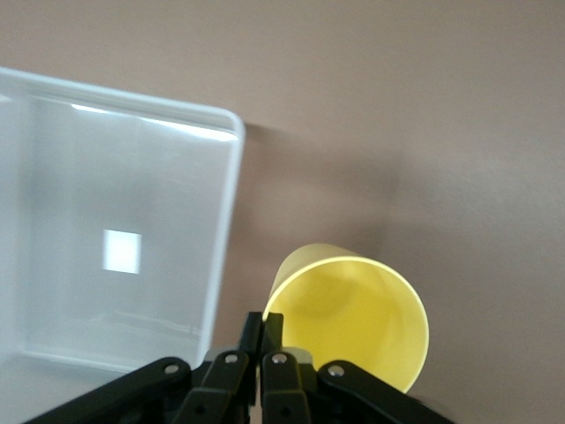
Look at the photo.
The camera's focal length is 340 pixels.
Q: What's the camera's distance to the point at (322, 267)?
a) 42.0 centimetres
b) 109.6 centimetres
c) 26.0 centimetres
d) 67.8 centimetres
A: c
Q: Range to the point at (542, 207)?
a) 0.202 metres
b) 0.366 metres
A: b
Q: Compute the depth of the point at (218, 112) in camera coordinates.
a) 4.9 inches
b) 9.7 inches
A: b
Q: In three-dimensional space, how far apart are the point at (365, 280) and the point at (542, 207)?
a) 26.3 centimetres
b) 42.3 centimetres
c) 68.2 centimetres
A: a
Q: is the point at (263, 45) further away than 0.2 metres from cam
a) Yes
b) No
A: a
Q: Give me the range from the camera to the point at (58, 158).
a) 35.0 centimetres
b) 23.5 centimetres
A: a
